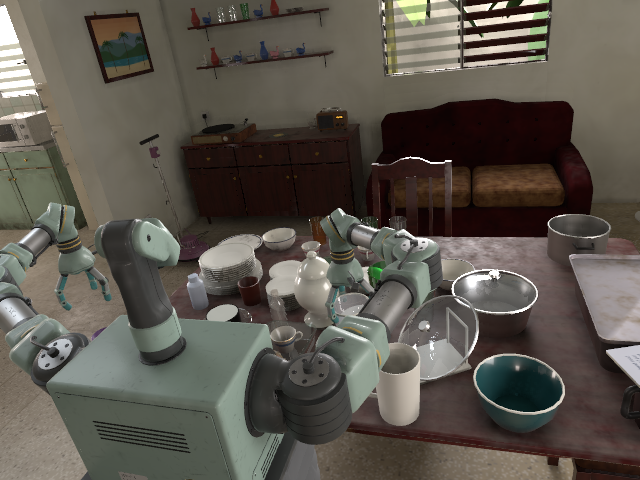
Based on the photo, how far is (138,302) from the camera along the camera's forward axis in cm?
62.1

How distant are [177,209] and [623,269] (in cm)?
375.0

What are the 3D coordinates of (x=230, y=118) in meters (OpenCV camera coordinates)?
(-0.843, -1.144, 4.450)

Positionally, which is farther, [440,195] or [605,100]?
[605,100]

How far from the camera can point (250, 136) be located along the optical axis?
420.4cm

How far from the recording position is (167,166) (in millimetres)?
4264

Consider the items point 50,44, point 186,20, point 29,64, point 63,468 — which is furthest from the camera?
point 29,64

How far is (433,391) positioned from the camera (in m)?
1.252

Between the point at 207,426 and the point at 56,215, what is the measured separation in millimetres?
855

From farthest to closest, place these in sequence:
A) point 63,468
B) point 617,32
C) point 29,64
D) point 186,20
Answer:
1. point 29,64
2. point 186,20
3. point 617,32
4. point 63,468

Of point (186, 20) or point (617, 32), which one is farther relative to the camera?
point (186, 20)

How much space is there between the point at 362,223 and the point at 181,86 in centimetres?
388.1

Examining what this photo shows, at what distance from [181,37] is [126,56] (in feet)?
2.244

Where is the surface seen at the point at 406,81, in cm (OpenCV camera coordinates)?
(71.0, -130.1, 387.8)

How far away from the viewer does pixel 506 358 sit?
119.8 centimetres

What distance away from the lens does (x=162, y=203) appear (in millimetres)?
4199

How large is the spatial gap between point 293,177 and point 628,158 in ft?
8.736

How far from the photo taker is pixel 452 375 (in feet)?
4.251

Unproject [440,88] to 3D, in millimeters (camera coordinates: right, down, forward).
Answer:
(977, -1229, 3831)

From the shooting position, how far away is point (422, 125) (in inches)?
149.19

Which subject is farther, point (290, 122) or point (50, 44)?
point (290, 122)

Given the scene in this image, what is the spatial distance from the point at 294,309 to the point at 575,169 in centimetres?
241.3

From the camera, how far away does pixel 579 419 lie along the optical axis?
1.115 meters
